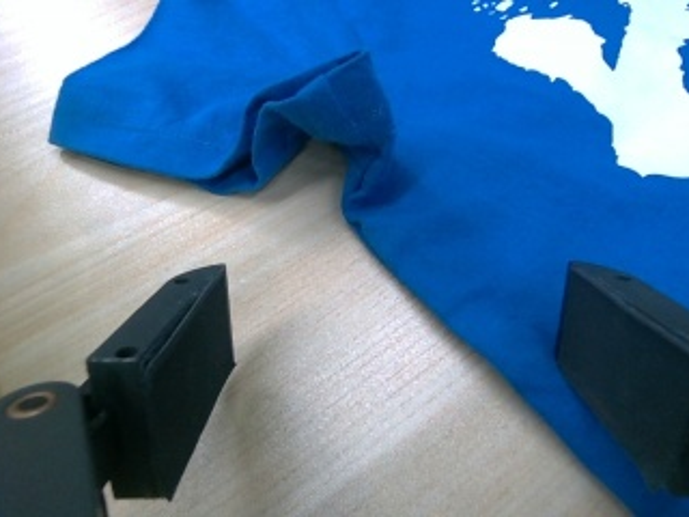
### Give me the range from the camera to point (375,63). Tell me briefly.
Point (375,63) appears at a camera distance of 16 cm.

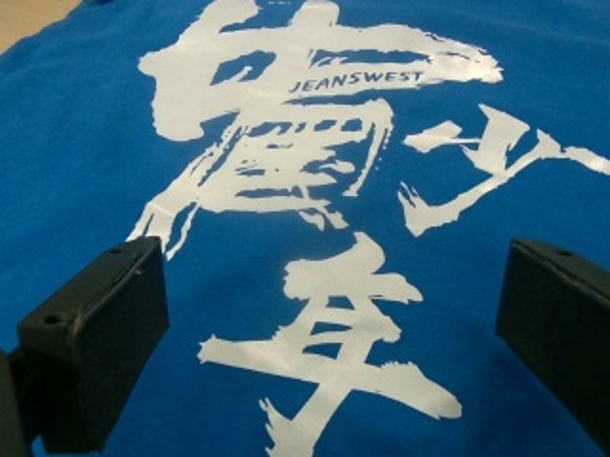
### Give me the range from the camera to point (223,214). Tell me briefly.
Point (223,214) appears at a camera distance of 14 cm.

